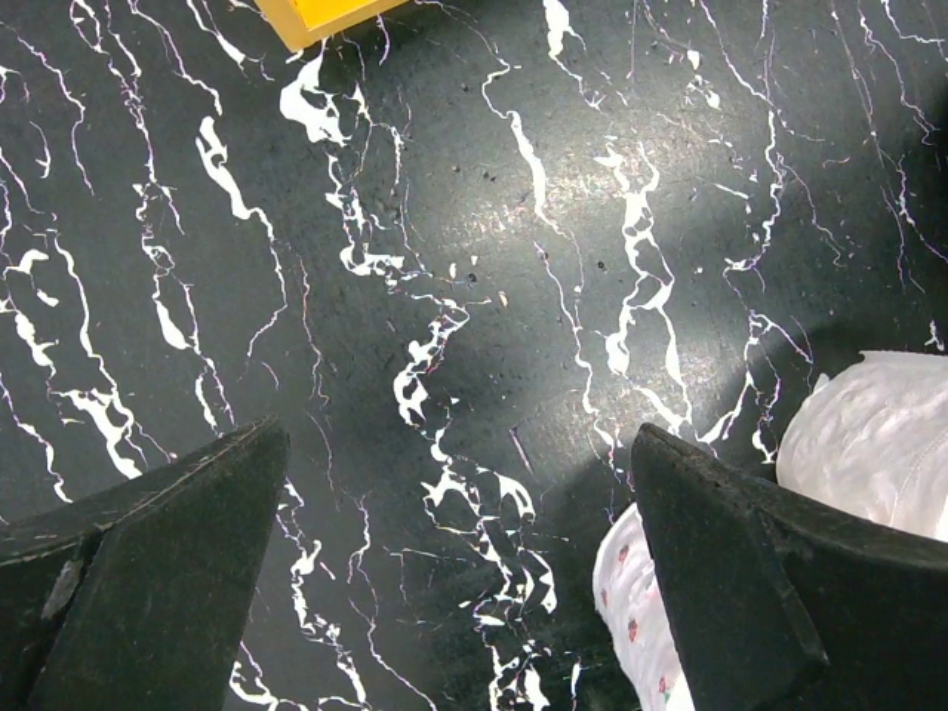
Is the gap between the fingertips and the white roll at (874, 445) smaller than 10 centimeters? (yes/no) No.
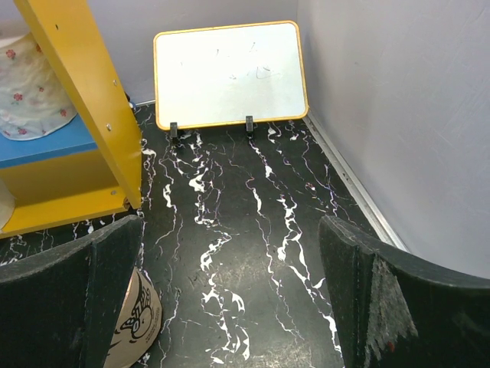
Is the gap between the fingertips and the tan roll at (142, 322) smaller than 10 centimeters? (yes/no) No.
